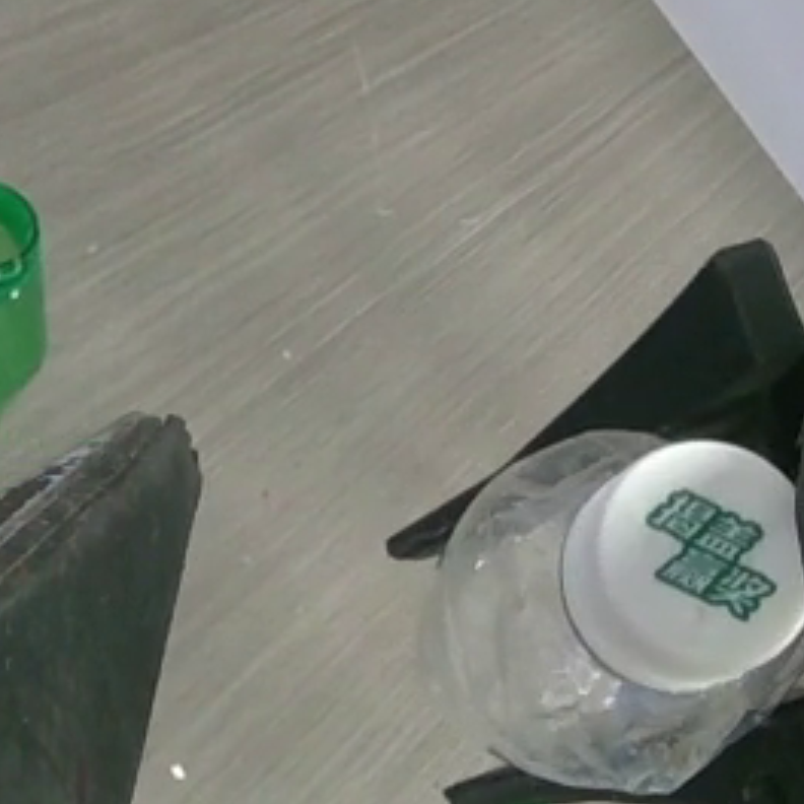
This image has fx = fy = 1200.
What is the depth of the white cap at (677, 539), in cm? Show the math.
True span ≈ 3.1 cm
Endpoints: (665, 448), (699, 689)
Apparent span = √((699 − 665)² + (689 − 448)²) = 243 px
Distance from the camera = focal length × true span / apparent span = 1200 × 3.1 / 243 = 15.3 cm
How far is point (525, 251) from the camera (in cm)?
61.8
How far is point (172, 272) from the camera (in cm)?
50.2
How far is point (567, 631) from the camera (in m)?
0.178
